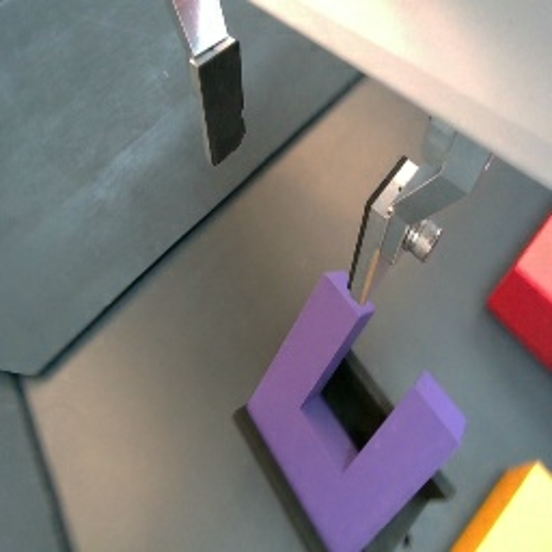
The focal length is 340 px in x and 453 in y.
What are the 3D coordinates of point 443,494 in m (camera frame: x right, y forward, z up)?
(0.105, 0.201, -0.099)

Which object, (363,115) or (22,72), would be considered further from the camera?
(363,115)

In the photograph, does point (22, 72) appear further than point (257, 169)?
No

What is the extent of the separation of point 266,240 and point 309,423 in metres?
0.153

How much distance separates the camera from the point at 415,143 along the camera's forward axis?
0.351 m

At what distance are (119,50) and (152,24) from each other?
0.035 metres

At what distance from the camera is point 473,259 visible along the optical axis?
300 mm

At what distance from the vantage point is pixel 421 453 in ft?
0.585

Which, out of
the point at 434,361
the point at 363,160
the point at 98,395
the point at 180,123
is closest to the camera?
the point at 434,361

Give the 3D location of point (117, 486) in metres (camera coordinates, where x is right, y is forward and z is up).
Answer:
(-0.123, 0.268, -0.127)

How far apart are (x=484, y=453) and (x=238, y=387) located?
0.629ft

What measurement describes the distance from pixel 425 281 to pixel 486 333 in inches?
2.21

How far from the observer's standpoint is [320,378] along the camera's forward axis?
21.6 cm

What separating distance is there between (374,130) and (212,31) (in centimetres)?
26.7

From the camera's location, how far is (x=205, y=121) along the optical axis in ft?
0.511

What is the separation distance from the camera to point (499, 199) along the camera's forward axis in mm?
317

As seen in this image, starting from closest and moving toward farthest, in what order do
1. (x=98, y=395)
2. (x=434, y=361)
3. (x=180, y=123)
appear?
1. (x=434, y=361)
2. (x=98, y=395)
3. (x=180, y=123)

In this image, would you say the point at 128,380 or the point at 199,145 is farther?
the point at 199,145

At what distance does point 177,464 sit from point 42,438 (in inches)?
4.93

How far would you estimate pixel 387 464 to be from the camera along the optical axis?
7.44 inches

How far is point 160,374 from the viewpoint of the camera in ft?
0.974

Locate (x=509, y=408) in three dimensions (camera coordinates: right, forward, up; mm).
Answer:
(184, 255, -77)

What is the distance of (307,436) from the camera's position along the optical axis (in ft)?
0.719
